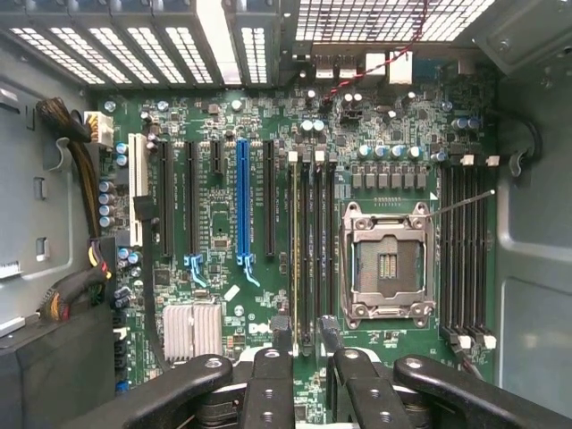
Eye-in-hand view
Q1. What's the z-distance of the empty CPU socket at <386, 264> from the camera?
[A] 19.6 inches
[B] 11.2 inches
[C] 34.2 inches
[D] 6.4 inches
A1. B

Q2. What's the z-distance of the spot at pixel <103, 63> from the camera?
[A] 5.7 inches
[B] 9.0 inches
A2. B

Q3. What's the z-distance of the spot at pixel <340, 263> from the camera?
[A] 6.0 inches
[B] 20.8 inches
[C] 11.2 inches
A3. C

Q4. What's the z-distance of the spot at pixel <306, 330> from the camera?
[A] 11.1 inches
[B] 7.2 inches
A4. A

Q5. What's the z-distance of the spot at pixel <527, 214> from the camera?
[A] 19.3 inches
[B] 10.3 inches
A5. B

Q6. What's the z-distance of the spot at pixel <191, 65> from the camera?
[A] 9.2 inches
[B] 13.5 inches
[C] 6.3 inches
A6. A

